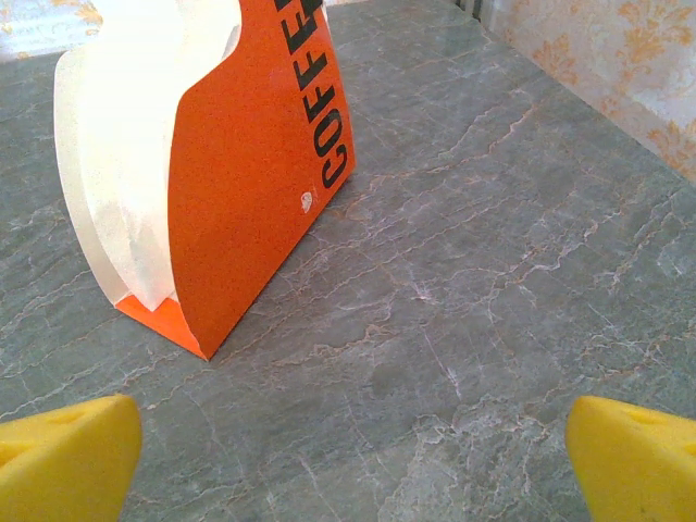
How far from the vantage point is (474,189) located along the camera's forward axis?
23.2 cm

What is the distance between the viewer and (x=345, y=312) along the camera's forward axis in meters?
0.184

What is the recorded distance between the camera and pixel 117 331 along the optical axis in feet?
0.598

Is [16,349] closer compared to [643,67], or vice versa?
[16,349]

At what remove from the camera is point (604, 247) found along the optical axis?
0.203 m

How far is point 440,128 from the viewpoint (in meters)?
0.270

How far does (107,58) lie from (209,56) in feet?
0.141

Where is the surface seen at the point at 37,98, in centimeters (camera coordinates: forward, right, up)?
(31.3, -23.4, 11.8)

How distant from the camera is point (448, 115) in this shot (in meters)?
0.278

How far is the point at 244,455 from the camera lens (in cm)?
14.8

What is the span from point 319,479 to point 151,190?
0.116 m

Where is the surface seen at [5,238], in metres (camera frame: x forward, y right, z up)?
(0.220, -0.181, 0.010)

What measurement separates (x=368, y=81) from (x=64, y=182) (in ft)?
0.726

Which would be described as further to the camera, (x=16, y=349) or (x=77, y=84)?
(x=16, y=349)

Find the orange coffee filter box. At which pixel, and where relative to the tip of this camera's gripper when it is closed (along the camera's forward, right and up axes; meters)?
[255,186], offset (0.070, -0.038, 0.062)

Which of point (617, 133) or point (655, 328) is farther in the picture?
point (617, 133)

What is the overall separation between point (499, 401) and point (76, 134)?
7.14 inches

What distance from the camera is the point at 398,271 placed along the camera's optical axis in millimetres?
198
